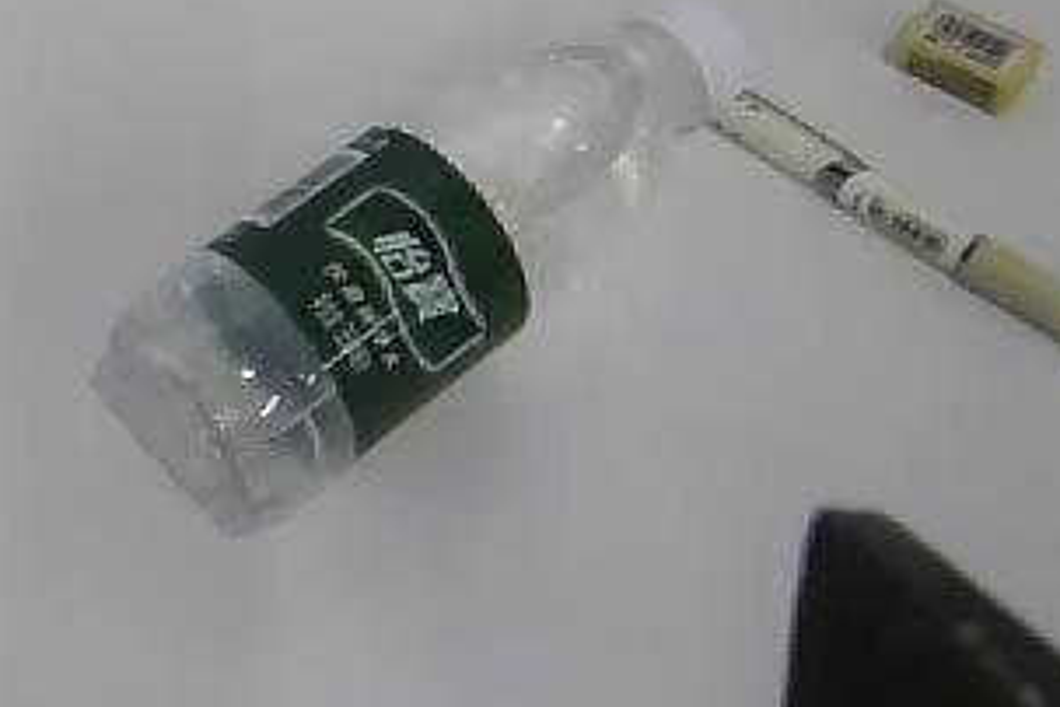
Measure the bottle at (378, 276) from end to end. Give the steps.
Actual size ≈ 17.9 cm
Edge pixels: (152, 452), (719, 14)
Size in pixels = sqrt((719 - 152)^2 + (452 - 14)^2) = 716 px
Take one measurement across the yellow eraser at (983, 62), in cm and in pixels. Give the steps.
Actual size ≈ 3.4 cm
Edge pixels: (907, 24), (1026, 83)
Size in pixels = sqrt((1026 - 907)^2 + (83 - 24)^2) = 133 px
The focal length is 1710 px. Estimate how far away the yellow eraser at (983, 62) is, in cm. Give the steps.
Depth = focal length * actual size / size in pixels = 1710 * 3.4 / 133 = 43.7 cm
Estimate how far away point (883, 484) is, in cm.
39.2
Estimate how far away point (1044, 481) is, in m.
0.391
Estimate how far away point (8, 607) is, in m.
0.381
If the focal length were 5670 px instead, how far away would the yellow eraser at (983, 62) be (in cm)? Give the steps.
Depth = focal length * actual size / size in pixels = 5670 * 3.4 / 133 = 144.9 cm
